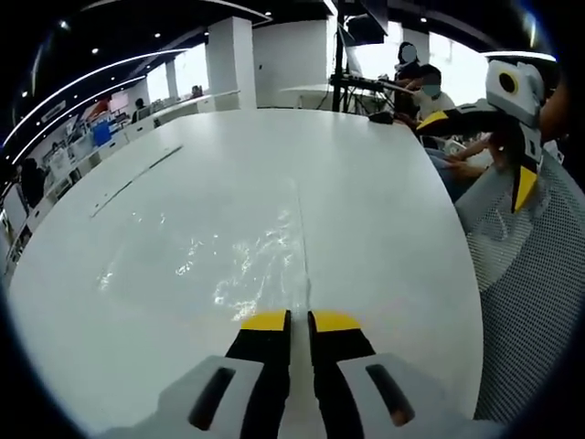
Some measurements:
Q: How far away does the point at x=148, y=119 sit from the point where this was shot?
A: ~165.2 cm
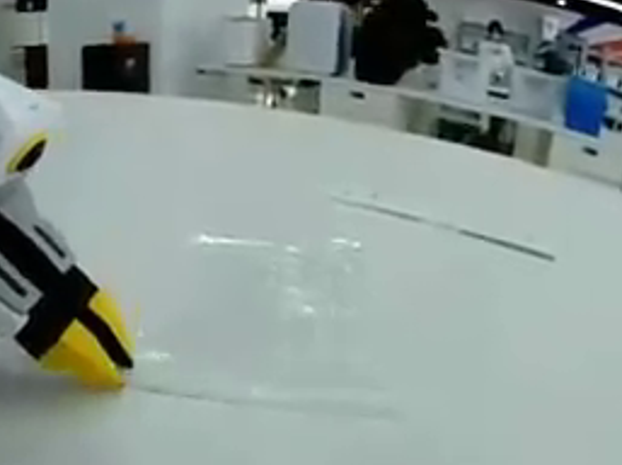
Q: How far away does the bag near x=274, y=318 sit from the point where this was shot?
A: ~37.0 cm
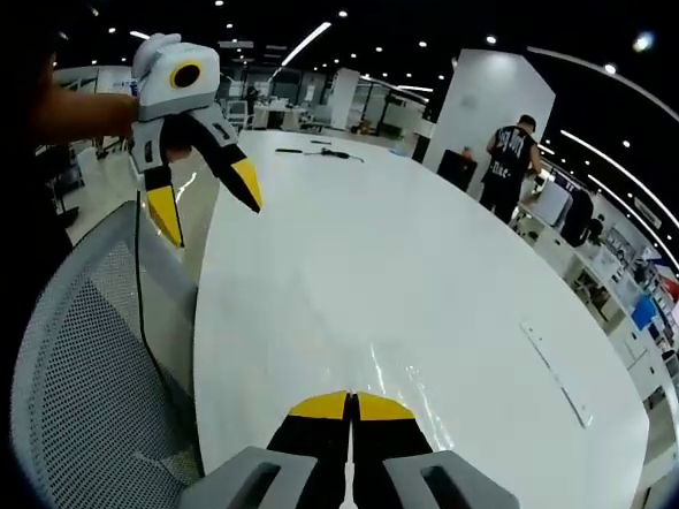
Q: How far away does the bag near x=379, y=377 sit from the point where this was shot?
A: ~26.4 cm
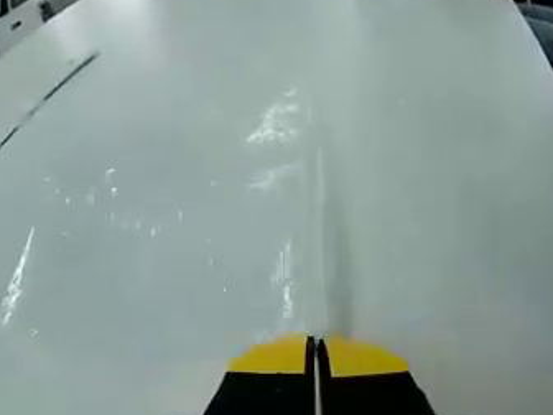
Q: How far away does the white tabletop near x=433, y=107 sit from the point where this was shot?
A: ~23.1 cm
